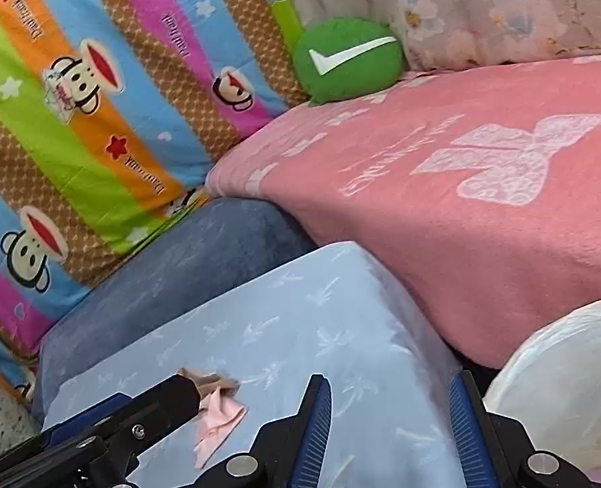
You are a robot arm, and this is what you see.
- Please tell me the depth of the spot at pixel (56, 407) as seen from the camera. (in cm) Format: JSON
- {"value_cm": 65.1}
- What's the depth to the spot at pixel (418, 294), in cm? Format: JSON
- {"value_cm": 57.3}
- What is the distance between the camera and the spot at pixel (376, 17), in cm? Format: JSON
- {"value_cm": 121.1}
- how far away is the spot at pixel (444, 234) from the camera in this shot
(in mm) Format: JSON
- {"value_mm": 463}
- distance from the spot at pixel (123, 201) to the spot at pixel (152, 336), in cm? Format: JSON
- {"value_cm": 56.4}
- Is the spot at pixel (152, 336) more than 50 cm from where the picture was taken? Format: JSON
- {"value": true}
